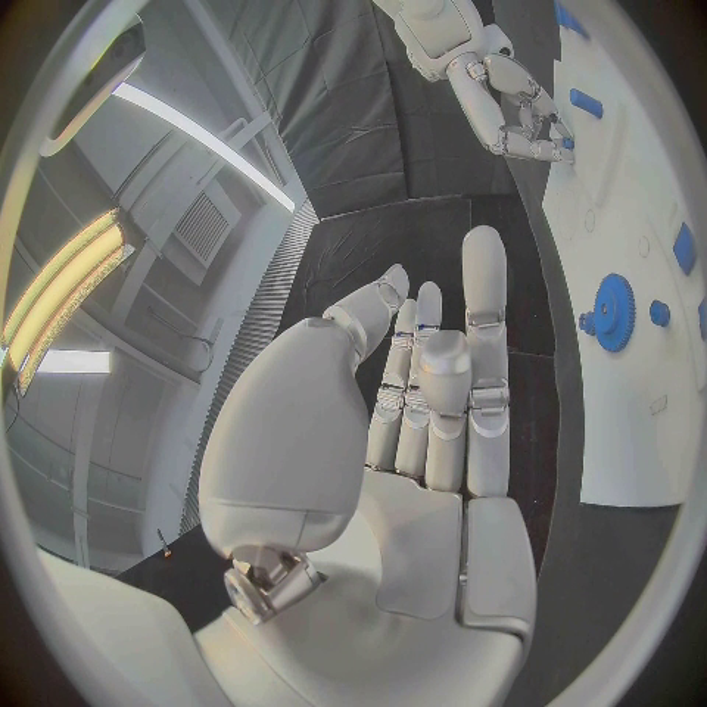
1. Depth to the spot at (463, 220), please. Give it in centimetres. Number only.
92.6
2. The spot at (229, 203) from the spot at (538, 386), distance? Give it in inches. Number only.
105.1
